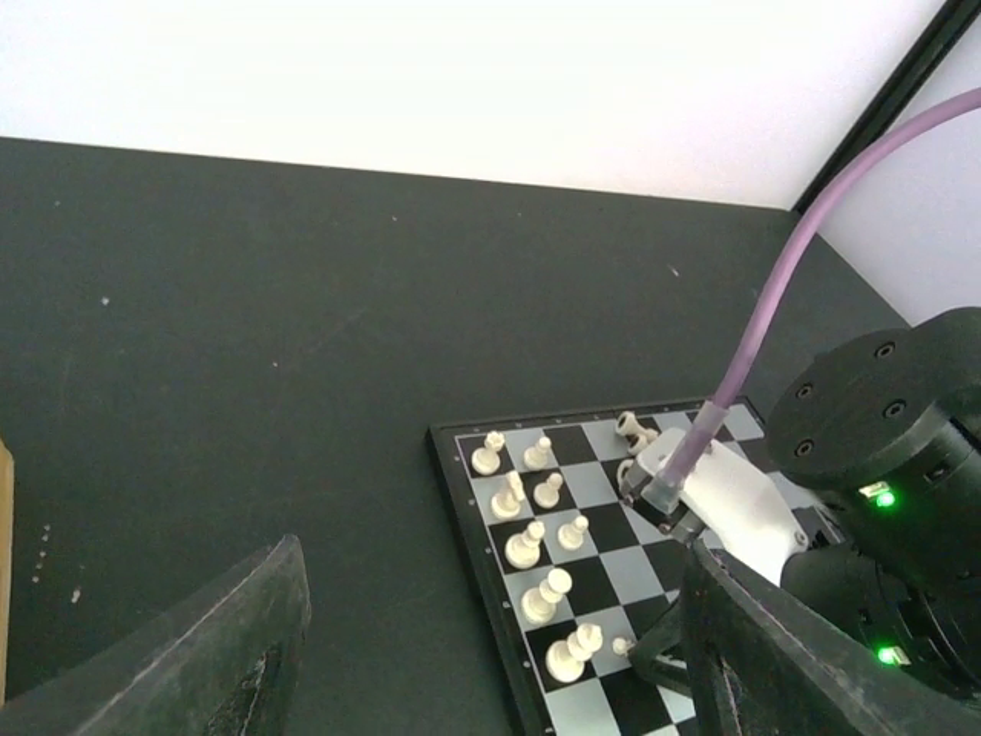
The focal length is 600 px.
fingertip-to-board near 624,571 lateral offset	Right: 75 mm
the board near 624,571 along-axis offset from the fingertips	199 mm
